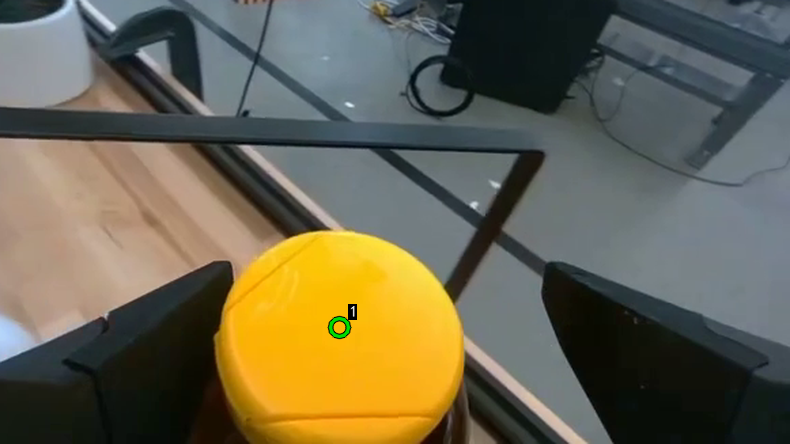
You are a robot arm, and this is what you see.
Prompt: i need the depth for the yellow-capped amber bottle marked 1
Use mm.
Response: 79mm

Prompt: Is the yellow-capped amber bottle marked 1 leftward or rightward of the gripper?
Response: left

